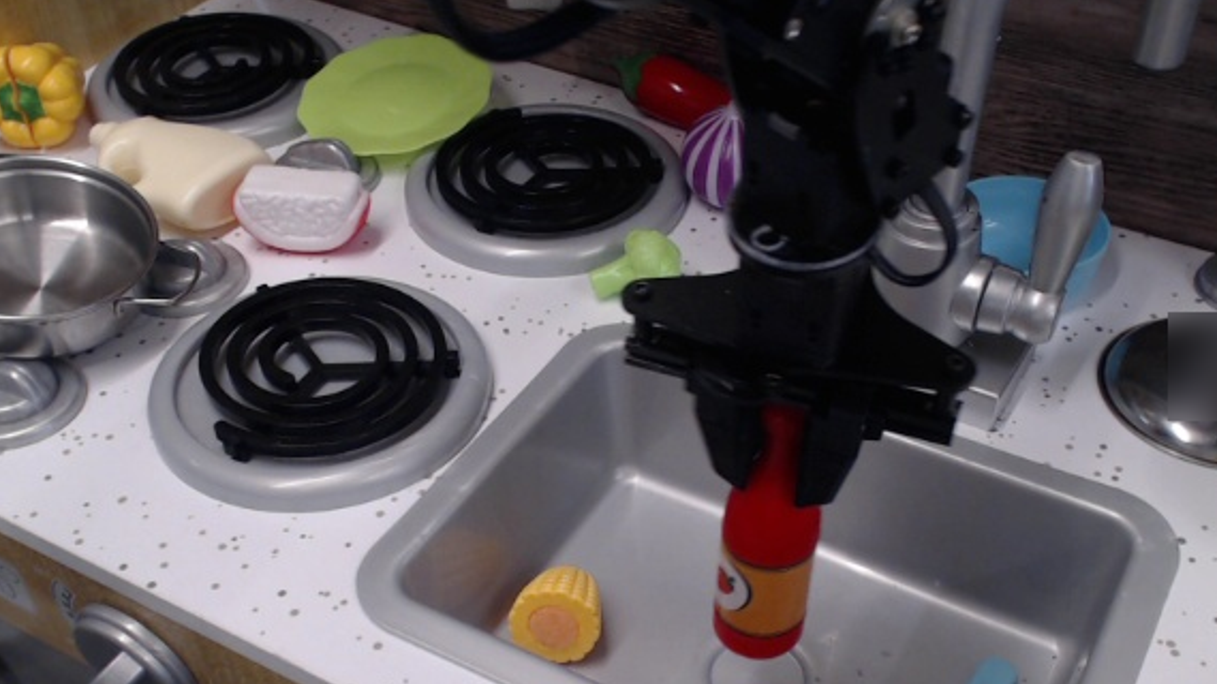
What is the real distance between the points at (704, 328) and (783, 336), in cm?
2.5
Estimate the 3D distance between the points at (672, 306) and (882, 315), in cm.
6.0
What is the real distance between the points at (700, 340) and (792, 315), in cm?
4.8
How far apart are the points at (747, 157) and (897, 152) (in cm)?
3.8
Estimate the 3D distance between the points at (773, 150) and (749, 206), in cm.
2.3
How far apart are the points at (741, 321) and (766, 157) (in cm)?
5.6
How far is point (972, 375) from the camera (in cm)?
35.6
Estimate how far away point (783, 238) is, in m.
0.324
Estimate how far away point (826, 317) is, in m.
0.342
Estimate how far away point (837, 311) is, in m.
0.340
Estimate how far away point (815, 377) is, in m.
0.380
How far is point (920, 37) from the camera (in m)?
0.274
